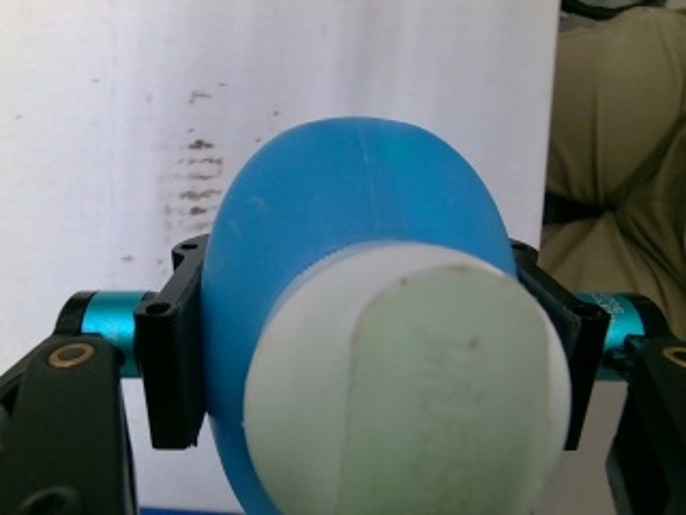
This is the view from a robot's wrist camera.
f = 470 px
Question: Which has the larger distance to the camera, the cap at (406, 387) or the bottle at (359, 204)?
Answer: bottle

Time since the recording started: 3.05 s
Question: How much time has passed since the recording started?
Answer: 3.05 seconds have passed since the recording started.

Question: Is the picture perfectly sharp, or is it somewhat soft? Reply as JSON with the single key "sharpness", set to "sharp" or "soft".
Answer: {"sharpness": "soft"}

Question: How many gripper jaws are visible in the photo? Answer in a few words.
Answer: Two gripper jaws.

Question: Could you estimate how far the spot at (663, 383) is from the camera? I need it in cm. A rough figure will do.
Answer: 7

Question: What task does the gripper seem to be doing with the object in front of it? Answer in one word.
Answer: Grasping

